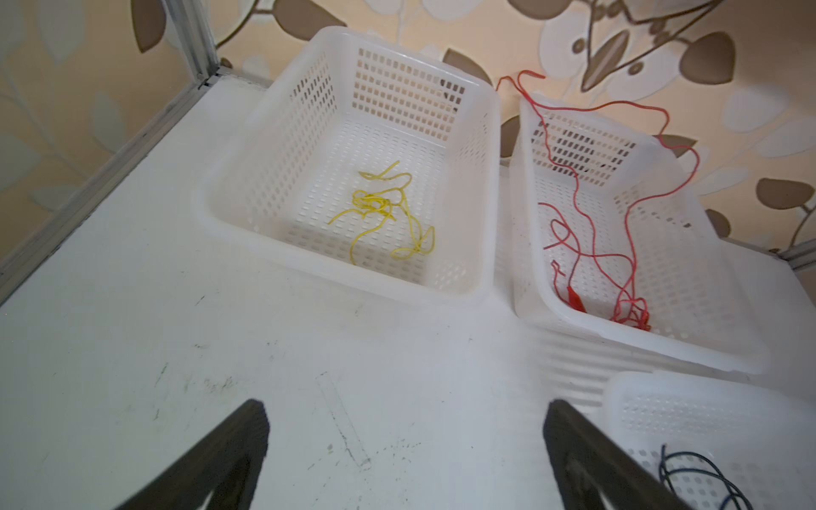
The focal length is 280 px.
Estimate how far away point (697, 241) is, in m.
0.370
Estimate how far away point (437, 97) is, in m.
0.433
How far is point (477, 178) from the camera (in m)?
0.350
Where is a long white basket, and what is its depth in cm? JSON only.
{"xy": [364, 105], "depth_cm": 45.5}
